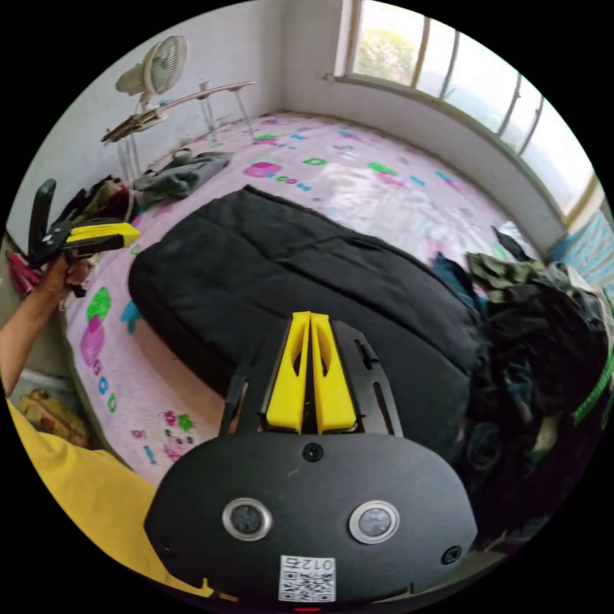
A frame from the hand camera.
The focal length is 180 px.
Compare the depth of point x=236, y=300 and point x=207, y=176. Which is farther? Point x=207, y=176
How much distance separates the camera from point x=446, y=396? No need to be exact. Around 0.22 metres
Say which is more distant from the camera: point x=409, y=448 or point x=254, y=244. Point x=254, y=244
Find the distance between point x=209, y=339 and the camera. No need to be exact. Around 0.23 metres
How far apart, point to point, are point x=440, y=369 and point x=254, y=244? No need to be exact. Around 0.38 metres
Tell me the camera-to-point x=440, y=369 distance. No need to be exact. Around 0.23 metres
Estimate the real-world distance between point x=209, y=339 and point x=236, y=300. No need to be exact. Around 0.07 metres
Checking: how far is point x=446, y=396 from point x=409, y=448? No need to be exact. Around 0.28 metres
